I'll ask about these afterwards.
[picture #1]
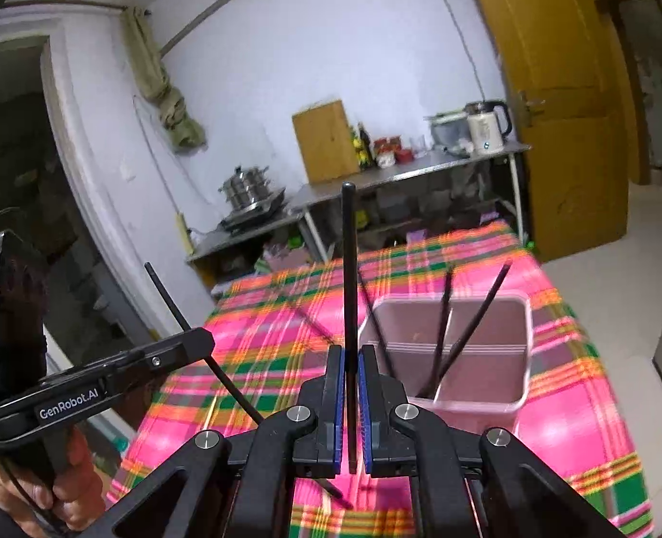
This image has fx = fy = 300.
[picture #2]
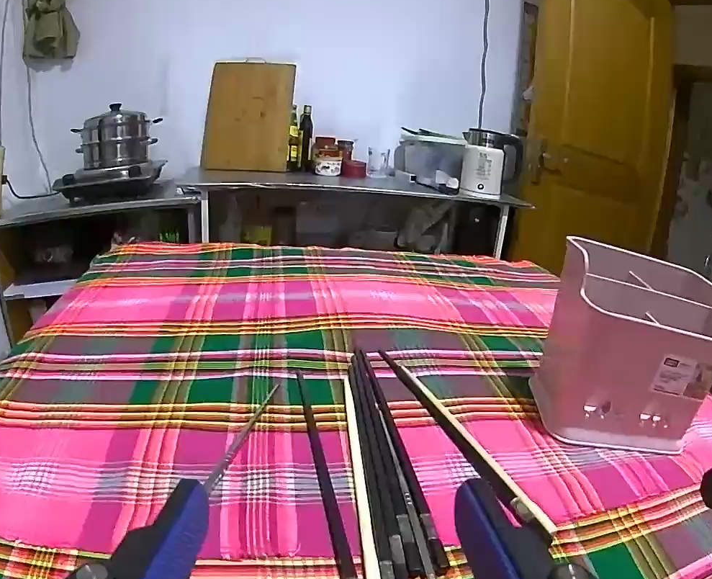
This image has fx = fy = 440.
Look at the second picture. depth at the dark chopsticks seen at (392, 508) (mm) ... 227
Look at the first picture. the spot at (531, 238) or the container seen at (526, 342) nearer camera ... container seen at (526, 342)
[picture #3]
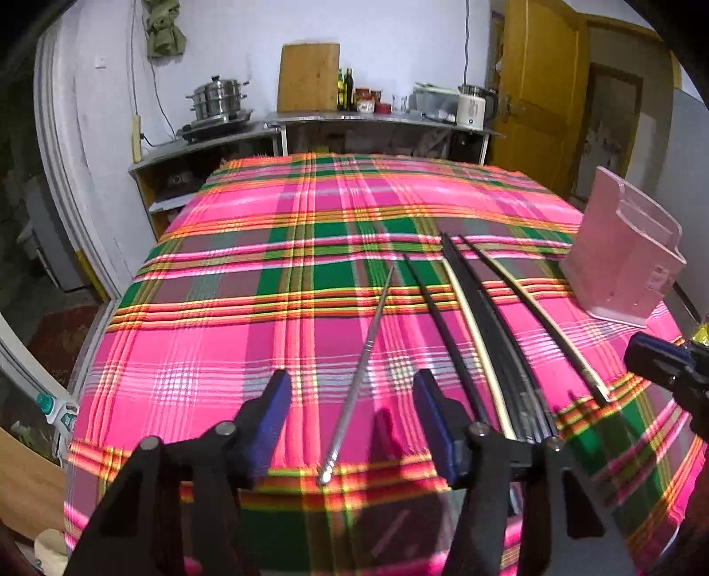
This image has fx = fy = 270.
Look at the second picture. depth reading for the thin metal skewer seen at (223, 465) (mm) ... 247
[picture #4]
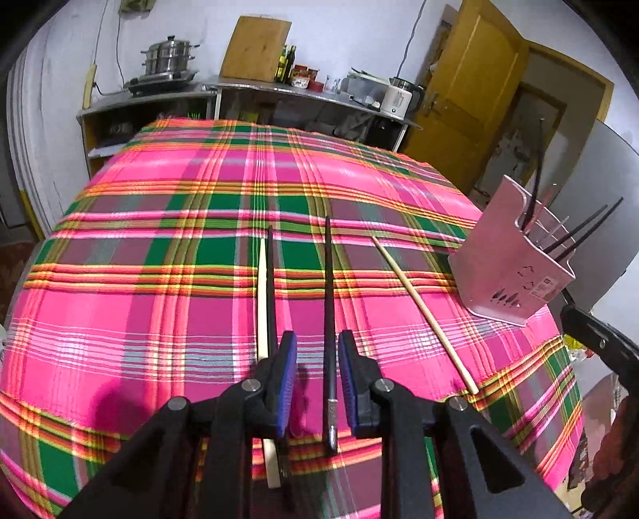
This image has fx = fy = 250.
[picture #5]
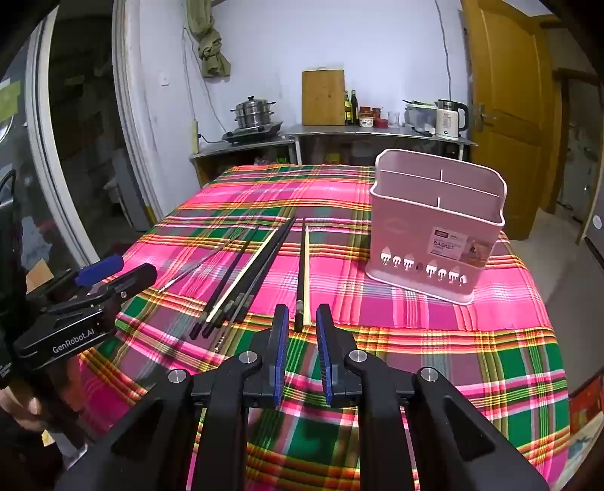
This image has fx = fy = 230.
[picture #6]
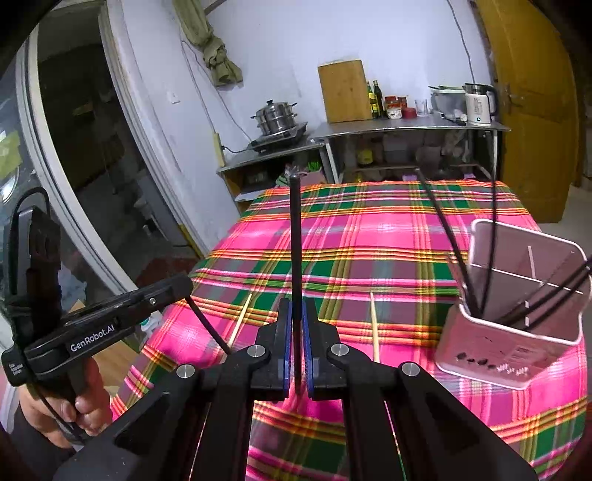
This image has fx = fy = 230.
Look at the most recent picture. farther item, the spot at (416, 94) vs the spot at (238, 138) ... spot at (238, 138)
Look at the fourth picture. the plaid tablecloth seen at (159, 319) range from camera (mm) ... 148
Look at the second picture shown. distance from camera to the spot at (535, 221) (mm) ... 1624
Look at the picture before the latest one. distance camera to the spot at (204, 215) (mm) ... 481
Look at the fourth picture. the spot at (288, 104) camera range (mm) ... 1202
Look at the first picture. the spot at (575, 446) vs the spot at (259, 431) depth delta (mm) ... 102
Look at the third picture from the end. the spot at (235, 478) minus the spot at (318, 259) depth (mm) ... -187
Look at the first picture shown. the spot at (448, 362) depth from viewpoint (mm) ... 195
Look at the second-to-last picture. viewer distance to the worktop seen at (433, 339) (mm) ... 193
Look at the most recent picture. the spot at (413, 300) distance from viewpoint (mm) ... 275
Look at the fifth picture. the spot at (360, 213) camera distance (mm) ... 400
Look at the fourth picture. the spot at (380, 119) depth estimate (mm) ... 1360
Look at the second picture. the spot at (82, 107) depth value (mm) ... 1393
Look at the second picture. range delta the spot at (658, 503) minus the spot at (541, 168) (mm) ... -1317
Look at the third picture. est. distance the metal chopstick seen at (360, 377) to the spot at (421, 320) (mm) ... 67
